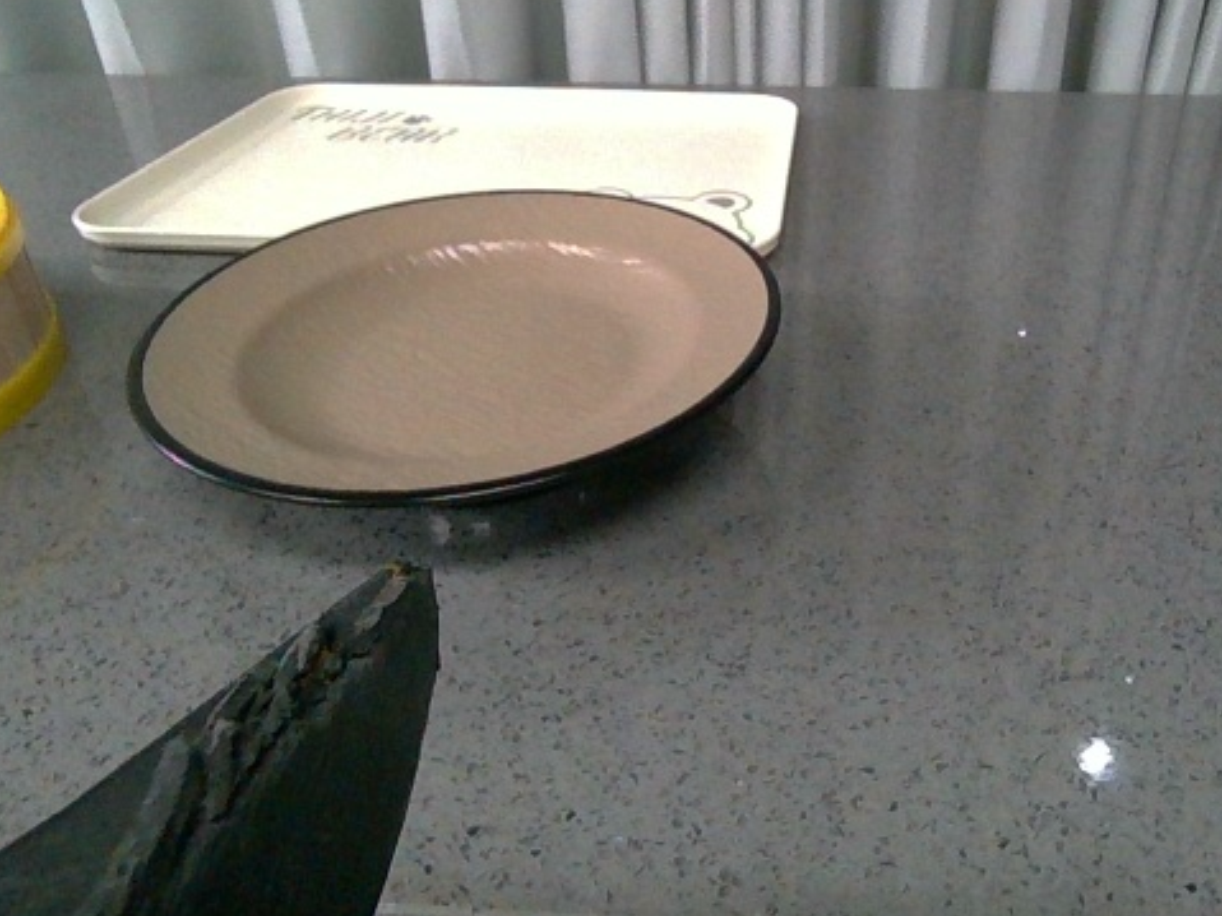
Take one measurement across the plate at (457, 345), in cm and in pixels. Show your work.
Real size ~ 21.5 cm
Edge pixels: (131, 372), (775, 326)
Size in pixels = sqrt((775 - 131)**2 + (372 - 326)**2) = 646 px
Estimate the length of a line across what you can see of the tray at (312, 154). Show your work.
Real size ~ 38.0 cm
Edge pixels: (141, 168), (787, 168)
Size in pixels = 787 - 141 = 646 px
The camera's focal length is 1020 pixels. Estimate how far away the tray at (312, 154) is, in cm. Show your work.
Depth = focal length * real size / size in pixels = 1020 * 38.0 / 646 = 60.0 cm
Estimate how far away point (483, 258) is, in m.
0.445
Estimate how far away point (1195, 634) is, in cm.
29.8
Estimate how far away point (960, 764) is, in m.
0.258
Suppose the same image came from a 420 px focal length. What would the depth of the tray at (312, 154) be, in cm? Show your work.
Depth = focal length * real size / size in pixels = 420 * 38.0 / 646 = 24.7 cm
